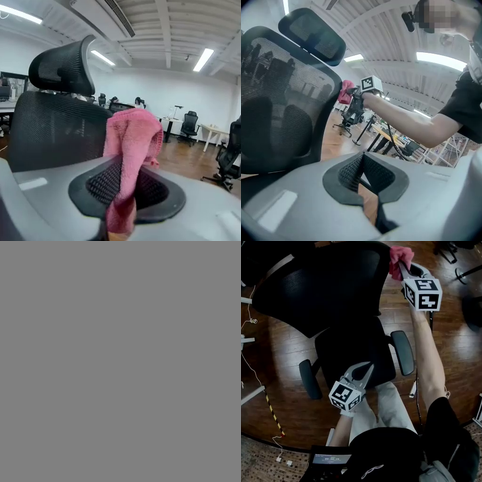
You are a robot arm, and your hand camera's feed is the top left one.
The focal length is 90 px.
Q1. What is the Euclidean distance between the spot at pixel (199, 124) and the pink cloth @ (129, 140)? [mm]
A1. About 3734 mm apart.

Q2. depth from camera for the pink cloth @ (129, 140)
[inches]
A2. I'd say 3.8 in.

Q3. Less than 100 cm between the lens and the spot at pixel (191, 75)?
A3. no

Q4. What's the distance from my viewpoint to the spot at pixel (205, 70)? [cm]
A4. Maybe 210.2 cm.

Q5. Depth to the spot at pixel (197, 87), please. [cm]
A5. That's 243.3 cm.

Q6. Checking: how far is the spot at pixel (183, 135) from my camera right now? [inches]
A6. It's about 115.1 in away.

